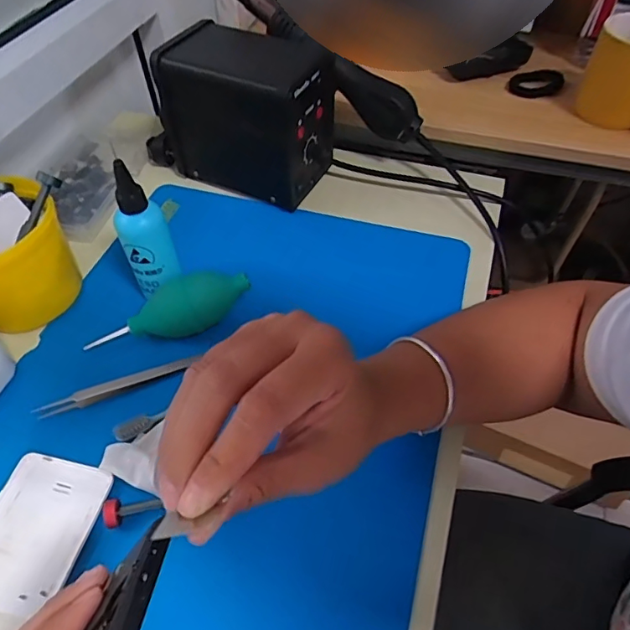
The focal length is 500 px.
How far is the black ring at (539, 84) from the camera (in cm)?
61.0
